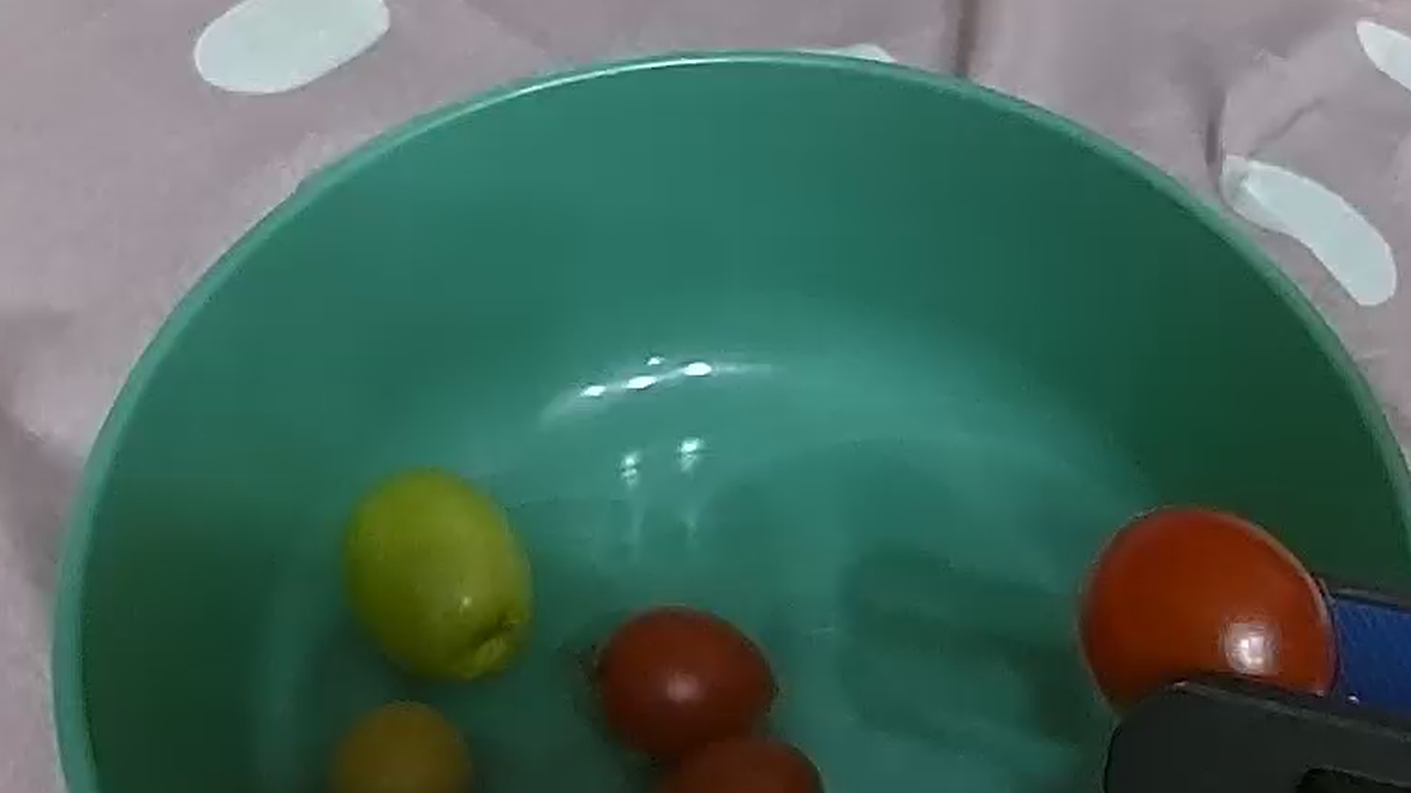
Moving the green fruit at (437, 564) over to the green bowl at (831, 353) requires a horizontal shift in the frame to the right.
In this shot, the vertical image direction of the green bowl at (831, 353) with respect to the green fruit at (437, 564) is up.
